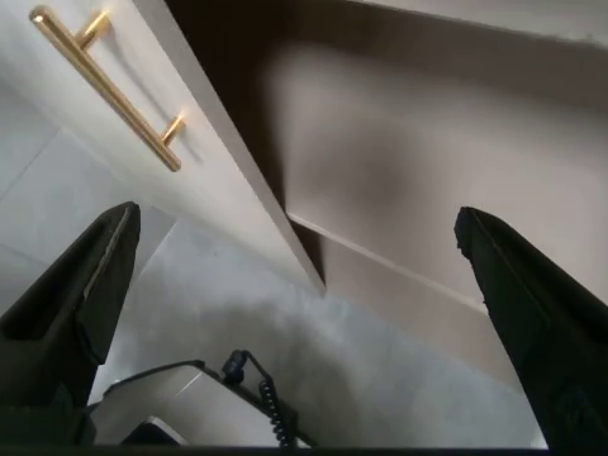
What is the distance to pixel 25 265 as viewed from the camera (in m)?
0.706

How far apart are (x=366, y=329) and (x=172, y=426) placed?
357 millimetres

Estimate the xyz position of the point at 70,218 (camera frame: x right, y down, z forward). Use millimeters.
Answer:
(-438, -18, 743)

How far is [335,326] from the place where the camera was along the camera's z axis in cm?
76.1

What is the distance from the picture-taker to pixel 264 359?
29.85 inches

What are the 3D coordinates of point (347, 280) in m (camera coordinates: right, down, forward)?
(0.079, 0.098, 0.785)

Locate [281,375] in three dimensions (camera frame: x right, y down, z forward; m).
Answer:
(-0.041, 0.264, 0.741)

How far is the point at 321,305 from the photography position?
0.783m

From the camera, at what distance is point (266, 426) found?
59.7 centimetres

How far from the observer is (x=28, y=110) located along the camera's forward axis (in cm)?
59.7

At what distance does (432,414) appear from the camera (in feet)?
2.202

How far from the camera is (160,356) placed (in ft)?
2.621

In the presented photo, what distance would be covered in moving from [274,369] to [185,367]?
0.165 metres

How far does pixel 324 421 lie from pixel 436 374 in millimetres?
199

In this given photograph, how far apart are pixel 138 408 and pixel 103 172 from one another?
0.430 metres

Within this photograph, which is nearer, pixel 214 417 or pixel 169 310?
pixel 214 417

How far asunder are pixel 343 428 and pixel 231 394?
200 millimetres

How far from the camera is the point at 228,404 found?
2.029 ft

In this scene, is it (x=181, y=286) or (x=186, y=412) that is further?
(x=181, y=286)

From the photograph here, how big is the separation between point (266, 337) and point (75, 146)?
487mm

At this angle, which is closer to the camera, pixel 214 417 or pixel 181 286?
pixel 214 417
